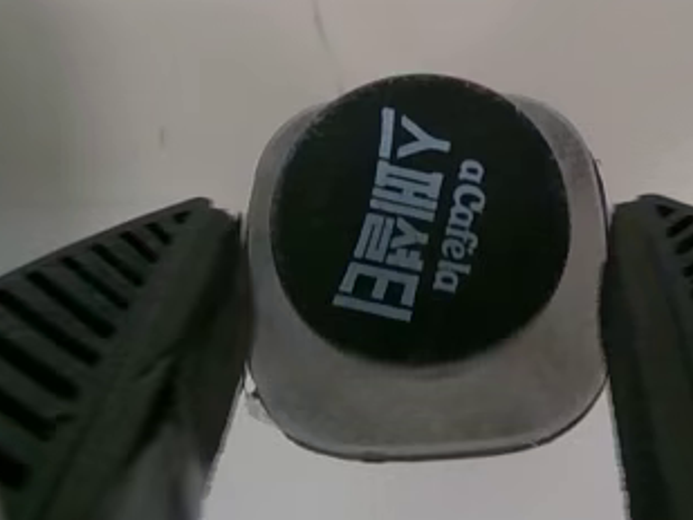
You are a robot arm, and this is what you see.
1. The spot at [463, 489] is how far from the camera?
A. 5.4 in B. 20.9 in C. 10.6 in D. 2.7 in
C
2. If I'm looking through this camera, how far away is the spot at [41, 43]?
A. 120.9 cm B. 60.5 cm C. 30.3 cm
C
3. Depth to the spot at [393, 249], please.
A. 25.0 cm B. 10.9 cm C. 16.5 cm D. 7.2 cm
B
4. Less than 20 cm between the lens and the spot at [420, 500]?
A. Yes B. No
B
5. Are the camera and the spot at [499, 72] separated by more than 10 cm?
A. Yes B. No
A
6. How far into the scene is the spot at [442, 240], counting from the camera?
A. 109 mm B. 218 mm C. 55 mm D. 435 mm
A
